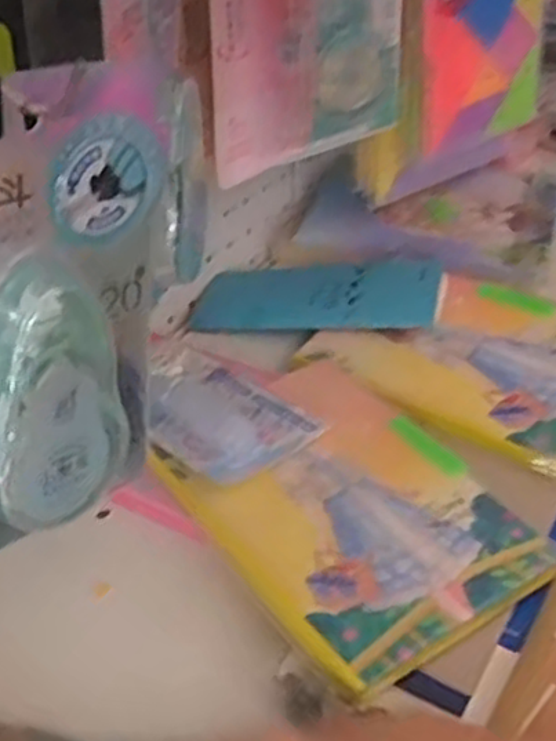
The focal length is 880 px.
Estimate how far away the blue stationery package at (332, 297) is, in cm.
58.2
